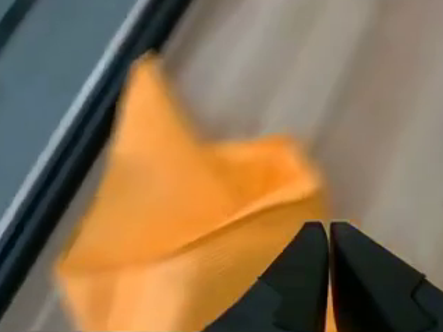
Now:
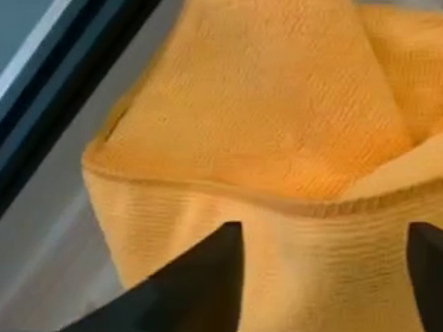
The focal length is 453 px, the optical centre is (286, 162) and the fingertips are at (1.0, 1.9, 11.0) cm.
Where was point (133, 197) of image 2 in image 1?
[89, 281]
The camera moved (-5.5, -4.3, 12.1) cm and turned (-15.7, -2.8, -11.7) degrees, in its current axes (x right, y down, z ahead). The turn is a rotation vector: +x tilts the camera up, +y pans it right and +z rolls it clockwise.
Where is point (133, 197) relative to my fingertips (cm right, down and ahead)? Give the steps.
Same point in image 1: (89, 281)
Lens distortion: small
Corrected for the turn = (89, 281) rotated by (15.7, 2.8, 11.7) degrees = (112, 116)
Disparity in y = 116 - 197 = -81 px
Pixels from centre = 116 - 162 = -46 px
Depth = (focal length · move down - pixels from centre · move ahead) / disparity = (453 · (-4.3) - (-46) · 12.1) / (-81) = (-1947.9 - (-556.6)) / (-81) = -1391.3 / (-81) = 17.2 cm
Right of the camera = (x - centre x) · depth / focal length = (133 - 286) · 17.2 / 453 = -5.8 cm
Down from the camera = (y - centre y) · depth / focal length = (197 - 162) · 17.2 / 453 = 1.3 cm
Offset = (right, down, depth) - fingertips = (-5.8, 1.3, 17.2) - (1.0, 1.9, 11.0) = (-6.8, -0.6, 6.2) cm
Would the fingertips close on that exact spot? no
